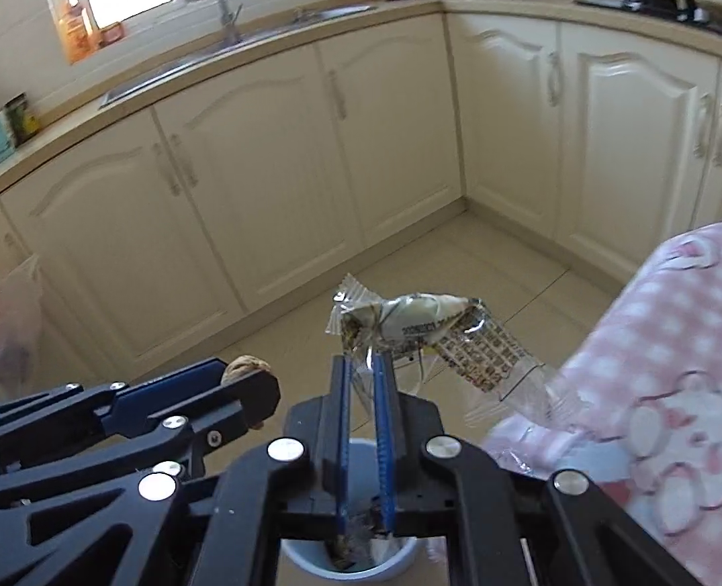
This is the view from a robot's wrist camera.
**Are the camera and the spot at (x=483, y=476) separated by more than 5.7cm?**
yes

**Let me know whether the spot at (x=380, y=68) is farther from the camera than 140cm.**
no

**Where along the depth axis is the spot at (x=505, y=279), counting from the camera? Reply in plain English.**
120.9cm.

**Could you estimate how far the spot at (x=463, y=246) is from the camera? Reply in plain English.**
135.7cm from the camera.

**Tell me: the spot at (x=141, y=181) or the spot at (x=215, y=397), which is nearer the camera? Reply in plain English.**
That would be the spot at (x=215, y=397).

**Where along the depth axis is the spot at (x=205, y=527), counting from the camera? Reply in plain English.**
6.6cm.

**I want to know how far the spot at (x=463, y=246) is from the spot at (x=205, y=527). Reply in plain English.**
They're about 135.8cm apart.

**Estimate, in the real 3D scene, the distance from the spot at (x=215, y=397) to the spot at (x=380, y=68). Reply in plain English.**
I get 108.5cm.

